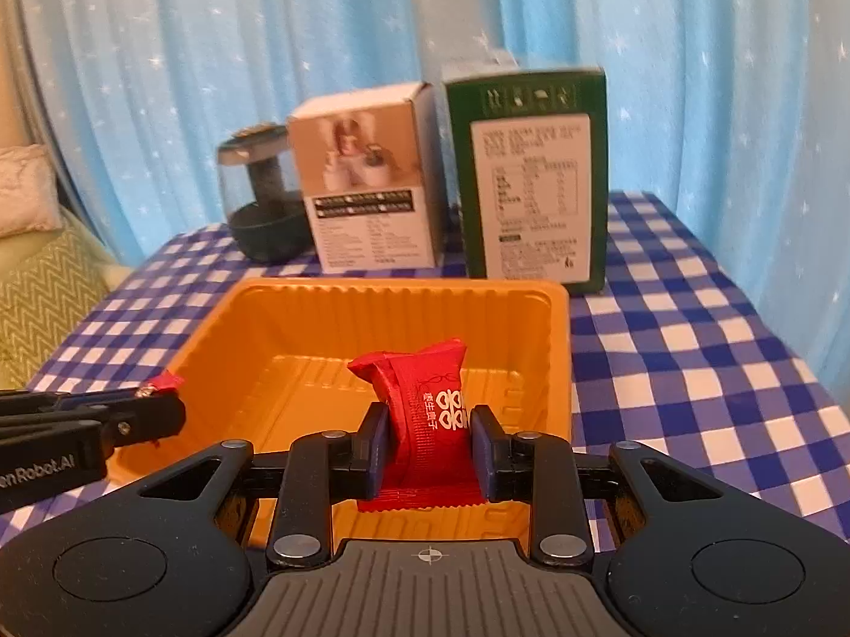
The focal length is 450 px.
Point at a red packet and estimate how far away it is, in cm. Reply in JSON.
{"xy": [431, 468], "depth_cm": 12.7}
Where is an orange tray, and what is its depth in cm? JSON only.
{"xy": [264, 370], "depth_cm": 36.9}
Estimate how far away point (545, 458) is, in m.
0.086
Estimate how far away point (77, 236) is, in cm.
102.3
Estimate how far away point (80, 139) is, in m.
0.968
